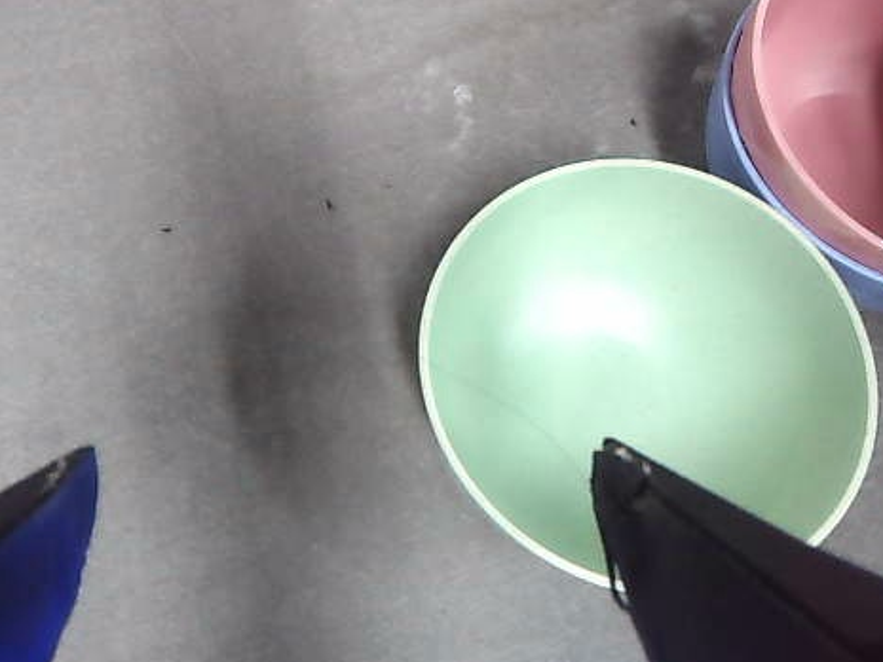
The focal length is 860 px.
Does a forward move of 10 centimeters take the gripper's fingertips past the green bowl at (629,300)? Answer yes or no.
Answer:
No.
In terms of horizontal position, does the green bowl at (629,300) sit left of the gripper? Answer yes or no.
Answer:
No.
